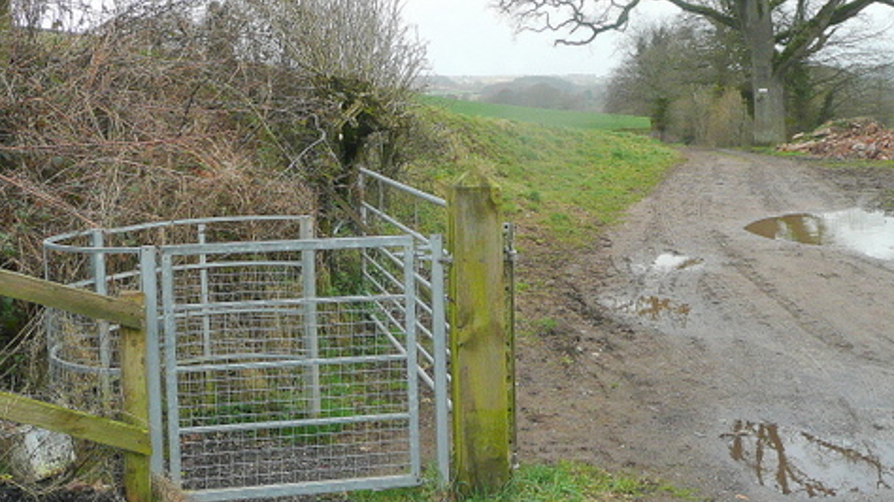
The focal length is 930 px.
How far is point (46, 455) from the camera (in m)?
4.562
